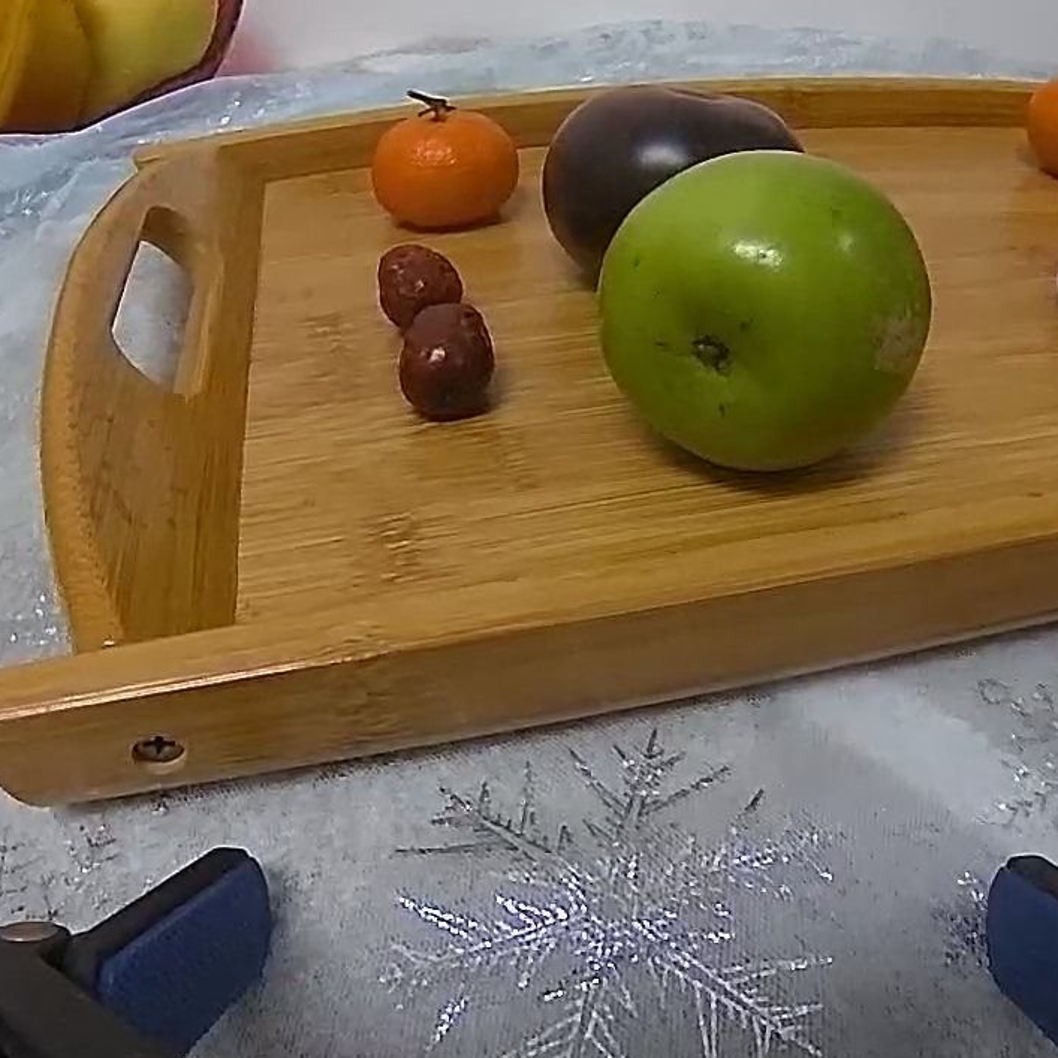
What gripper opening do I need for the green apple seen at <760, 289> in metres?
Approximately 0.059 m.
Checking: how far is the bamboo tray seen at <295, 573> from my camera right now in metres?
Approximately 0.190 m.
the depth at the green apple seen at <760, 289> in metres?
Approximately 0.179 m.
